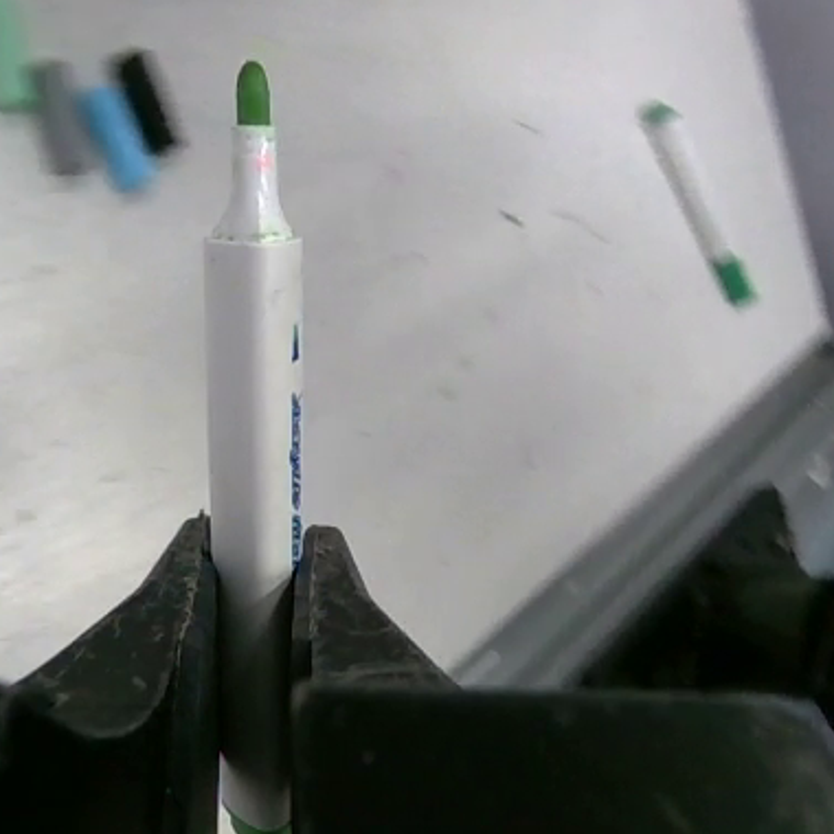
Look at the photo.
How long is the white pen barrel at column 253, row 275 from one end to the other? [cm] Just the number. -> 7.8
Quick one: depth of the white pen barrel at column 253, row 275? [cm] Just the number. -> 10.3
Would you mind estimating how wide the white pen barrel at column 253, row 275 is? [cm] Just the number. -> 1.2
